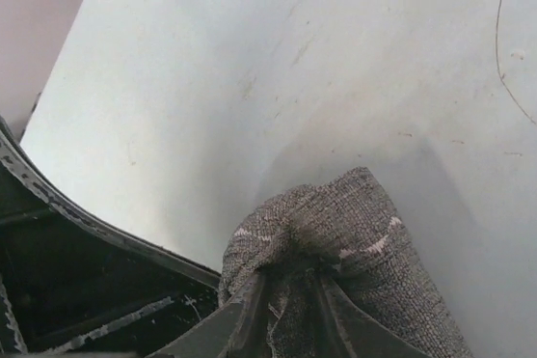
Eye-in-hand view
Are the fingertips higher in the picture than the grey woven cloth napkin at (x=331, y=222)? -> No
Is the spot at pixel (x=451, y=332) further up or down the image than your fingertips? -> Down
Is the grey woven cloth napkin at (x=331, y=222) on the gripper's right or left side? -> Right
